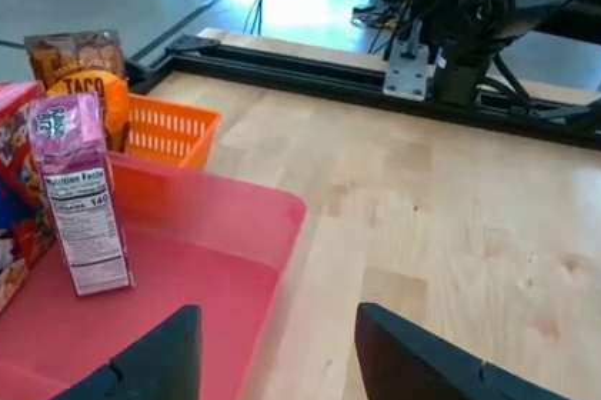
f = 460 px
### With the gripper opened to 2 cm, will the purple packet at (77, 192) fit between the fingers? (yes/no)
No.

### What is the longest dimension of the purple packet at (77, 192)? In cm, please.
About 12.8 cm.

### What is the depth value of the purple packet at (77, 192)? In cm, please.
About 26.1 cm.

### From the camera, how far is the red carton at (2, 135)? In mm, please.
About 291 mm.

